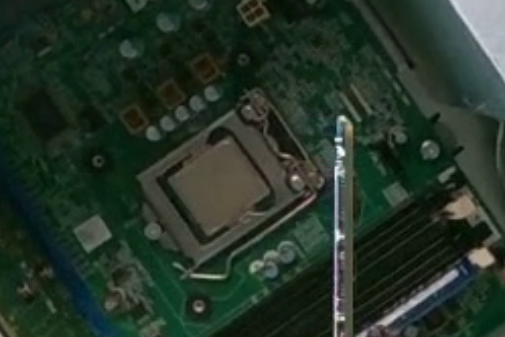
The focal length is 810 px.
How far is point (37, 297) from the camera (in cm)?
30.1
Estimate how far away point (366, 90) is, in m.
0.342
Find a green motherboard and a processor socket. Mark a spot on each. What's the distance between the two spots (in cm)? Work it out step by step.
Green motherboard: at (118, 163), depth ≈ 34.1 cm
Processor socket: at (240, 177), depth ≈ 33.6 cm
Difference across the image ≈ 5.2 cm
Depth difference = 34.1 - 33.6 = 0.5 cm
Distance = sqrt(difference across the image^2 + depth difference^2) = sqrt(5.2^2 + 0.5^2) = 5.2 cm
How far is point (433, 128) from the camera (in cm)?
34.6
